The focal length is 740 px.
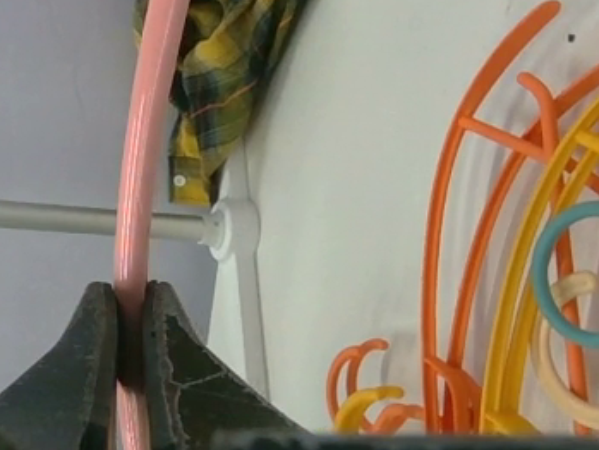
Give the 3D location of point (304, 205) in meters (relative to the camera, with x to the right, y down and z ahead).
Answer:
(0.001, -0.016, 0.609)

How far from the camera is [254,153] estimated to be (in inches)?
27.09

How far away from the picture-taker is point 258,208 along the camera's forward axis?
67.7 centimetres

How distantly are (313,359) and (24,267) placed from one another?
0.33 meters

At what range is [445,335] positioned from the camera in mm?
458

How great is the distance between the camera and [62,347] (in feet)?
0.33

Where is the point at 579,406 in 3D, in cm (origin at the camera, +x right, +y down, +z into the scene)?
(11.6, 7.8, 35.2)

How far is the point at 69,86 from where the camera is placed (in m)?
0.72

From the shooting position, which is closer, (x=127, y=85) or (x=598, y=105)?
(x=598, y=105)

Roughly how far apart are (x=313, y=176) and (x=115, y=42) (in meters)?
0.28

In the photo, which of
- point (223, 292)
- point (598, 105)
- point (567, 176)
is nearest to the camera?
point (598, 105)

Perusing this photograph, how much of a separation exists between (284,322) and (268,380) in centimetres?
5.6

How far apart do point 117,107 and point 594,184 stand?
0.50m

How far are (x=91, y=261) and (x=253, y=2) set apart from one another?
322 millimetres

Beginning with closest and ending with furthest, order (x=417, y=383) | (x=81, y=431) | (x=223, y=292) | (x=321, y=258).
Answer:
1. (x=81, y=431)
2. (x=417, y=383)
3. (x=321, y=258)
4. (x=223, y=292)

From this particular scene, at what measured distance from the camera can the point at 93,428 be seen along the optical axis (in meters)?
0.07

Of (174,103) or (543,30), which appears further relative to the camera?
(174,103)

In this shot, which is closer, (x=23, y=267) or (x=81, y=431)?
(x=81, y=431)

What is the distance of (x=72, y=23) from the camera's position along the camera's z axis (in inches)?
27.80

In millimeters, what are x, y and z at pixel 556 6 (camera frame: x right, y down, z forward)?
(118, -104, 380)

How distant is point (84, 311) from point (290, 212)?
20.07 inches

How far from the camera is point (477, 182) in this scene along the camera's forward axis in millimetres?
445

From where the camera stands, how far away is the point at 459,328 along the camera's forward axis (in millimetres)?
426
